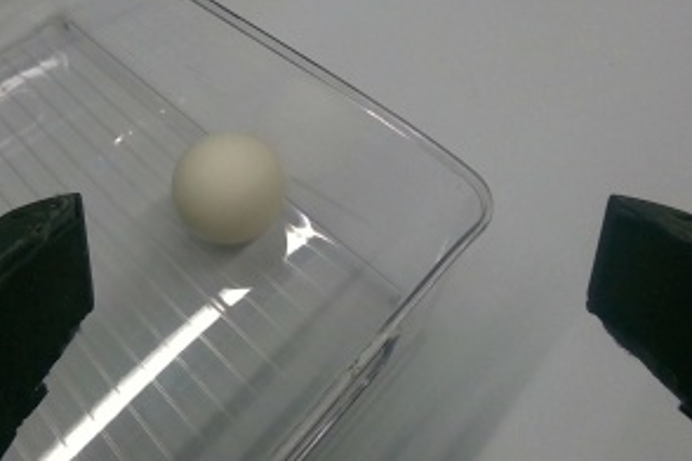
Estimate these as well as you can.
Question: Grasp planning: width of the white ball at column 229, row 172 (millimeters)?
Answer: 42 mm

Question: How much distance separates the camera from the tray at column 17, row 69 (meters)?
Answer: 0.263 m

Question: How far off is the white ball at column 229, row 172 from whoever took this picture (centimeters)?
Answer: 18.7 cm

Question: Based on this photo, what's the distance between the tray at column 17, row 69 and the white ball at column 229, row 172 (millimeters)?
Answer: 152 mm

